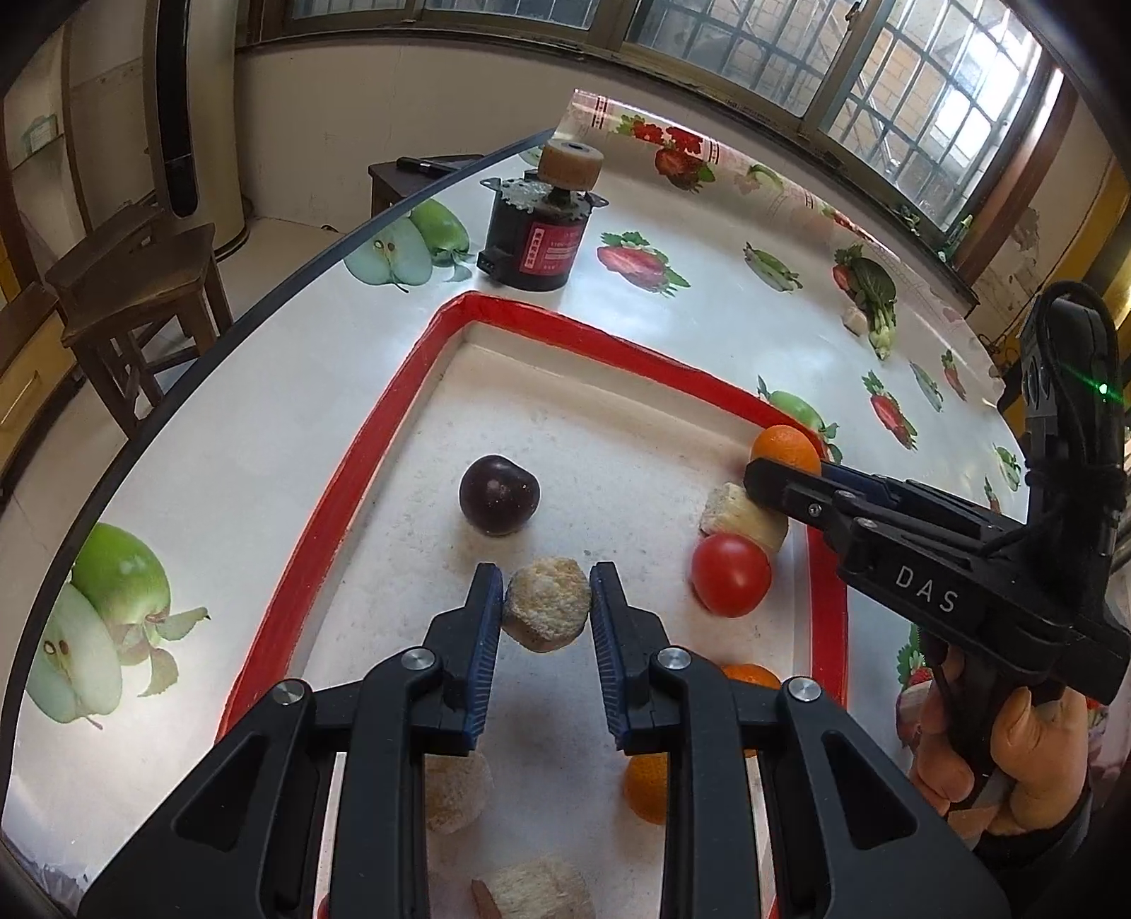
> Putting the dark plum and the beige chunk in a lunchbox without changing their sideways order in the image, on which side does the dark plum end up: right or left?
left
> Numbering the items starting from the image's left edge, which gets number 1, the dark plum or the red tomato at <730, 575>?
the dark plum
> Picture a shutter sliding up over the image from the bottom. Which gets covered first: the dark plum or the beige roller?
the dark plum
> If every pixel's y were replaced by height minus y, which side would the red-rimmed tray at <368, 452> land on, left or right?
left
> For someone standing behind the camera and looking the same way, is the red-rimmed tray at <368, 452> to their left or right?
left
